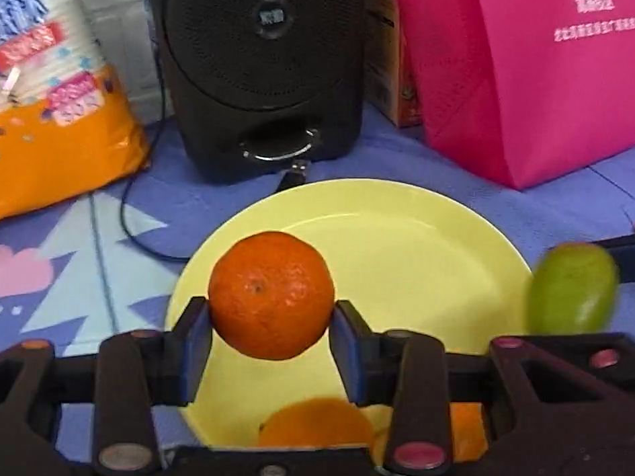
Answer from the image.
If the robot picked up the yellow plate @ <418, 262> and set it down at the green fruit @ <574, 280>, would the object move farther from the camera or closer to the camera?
closer
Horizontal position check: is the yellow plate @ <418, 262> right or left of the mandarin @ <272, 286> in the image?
right
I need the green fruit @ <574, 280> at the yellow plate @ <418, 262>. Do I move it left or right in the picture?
left
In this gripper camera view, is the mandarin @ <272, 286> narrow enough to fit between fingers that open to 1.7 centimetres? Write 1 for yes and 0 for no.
0
